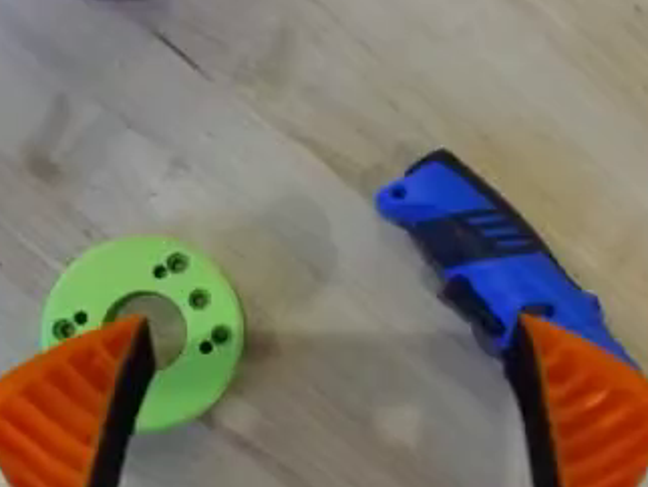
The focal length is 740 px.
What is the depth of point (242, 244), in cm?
35.9
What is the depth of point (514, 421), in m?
0.377
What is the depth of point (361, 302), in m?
0.367
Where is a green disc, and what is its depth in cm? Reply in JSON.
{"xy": [99, 284], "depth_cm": 32.7}
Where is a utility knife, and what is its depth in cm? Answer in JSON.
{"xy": [500, 272], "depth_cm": 34.1}
